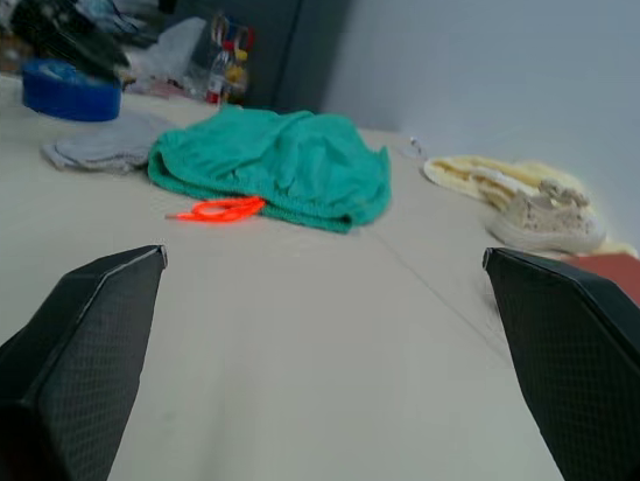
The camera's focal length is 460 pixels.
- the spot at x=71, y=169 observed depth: 42.8 centimetres
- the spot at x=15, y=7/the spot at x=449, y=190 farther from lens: The spot at x=449, y=190
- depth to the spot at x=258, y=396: 26.1 centimetres
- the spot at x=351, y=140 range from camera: 73.1 centimetres
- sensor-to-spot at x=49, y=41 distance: 39.1 centimetres
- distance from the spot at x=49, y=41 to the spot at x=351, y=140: 44.7 centimetres
